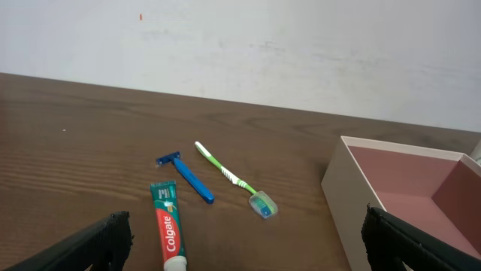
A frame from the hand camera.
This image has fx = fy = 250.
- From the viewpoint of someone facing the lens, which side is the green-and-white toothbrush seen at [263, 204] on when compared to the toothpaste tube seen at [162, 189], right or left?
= left
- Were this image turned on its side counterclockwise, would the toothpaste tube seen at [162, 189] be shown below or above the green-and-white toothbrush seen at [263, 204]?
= below
